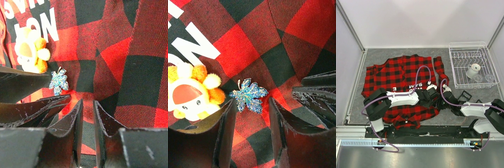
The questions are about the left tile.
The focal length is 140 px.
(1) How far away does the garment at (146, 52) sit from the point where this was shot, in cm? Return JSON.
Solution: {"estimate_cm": 9.4}
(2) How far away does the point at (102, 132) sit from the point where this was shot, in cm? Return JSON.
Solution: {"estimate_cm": 6.6}
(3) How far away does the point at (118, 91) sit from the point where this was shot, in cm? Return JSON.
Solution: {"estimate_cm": 12.6}
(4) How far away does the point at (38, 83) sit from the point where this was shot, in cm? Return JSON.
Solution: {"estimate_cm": 17.0}
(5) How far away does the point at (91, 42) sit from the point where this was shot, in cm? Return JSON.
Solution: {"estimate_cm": 13.4}
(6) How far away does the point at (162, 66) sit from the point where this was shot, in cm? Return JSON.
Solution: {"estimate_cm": 9.1}
